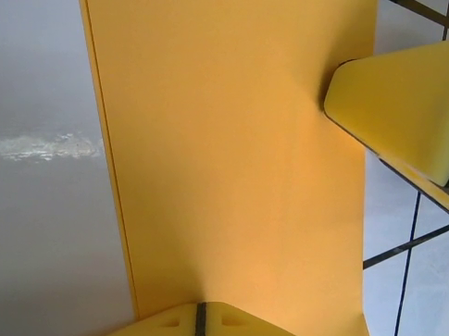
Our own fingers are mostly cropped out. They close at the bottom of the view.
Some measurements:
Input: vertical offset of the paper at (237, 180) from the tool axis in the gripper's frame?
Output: Up 3.1 cm
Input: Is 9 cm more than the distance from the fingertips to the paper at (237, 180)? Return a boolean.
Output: True
